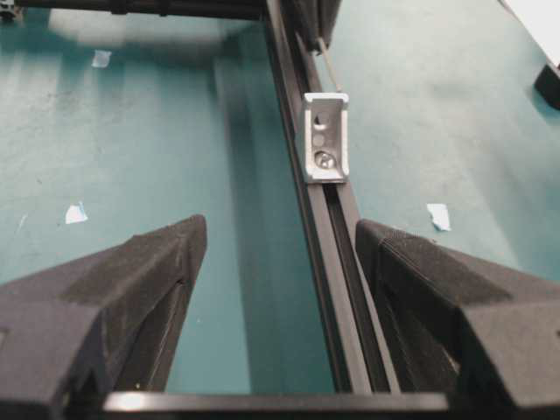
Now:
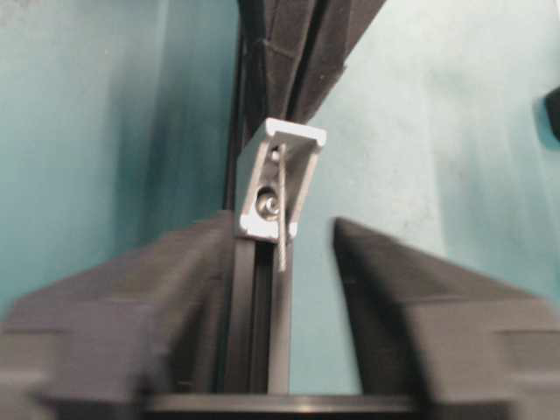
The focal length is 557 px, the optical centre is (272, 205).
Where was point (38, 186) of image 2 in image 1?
[163, 206]
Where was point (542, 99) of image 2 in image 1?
[532, 85]
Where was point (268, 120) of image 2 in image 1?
[305, 94]
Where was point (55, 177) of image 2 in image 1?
[173, 198]
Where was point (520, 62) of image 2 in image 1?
[504, 66]
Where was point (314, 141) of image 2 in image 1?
[341, 100]
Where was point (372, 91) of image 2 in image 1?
[388, 108]
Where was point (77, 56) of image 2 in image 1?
[169, 128]
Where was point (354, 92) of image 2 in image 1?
[374, 111]
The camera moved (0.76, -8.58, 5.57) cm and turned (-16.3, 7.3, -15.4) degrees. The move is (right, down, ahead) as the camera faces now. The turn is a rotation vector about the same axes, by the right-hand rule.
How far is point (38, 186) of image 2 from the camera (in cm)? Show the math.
In image 1: (163, 206)
Lens distortion: small
Corrected for the turn = (163, 206) rotated by (16.3, -7.3, 15.4) degrees = (106, 0)
Shift in y = 0 − 186 = -186 px
Pixels from centre = 0 − 205 = -205 px
Depth = (focal length × move down − pixels from centre × move ahead) / shift = (557 × (-8.58) − (-205) × 5.57) / (-186) = (-4779.06 − (-1141.85)) / (-186) = -3637.21 / (-186) = 19.6 cm
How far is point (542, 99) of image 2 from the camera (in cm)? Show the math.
In image 1: (532, 85)
Lens distortion: small
Corrected for the turn = (532, 85) rotated by (16.3, -7.3, 15.4) degrees = (513, -12)
Shift in y = -12 − 99 = -111 px
Pixels from centre = -12 − 205 = -217 px
Depth = (focal length × move down − pixels from centre × move ahead) / shift = (557 × (-8.58) − (-217) × 5.57) / (-111) = (-4779.06 − (-1208.69)) / (-111) = -3570.37 / (-111) = 32.2 cm
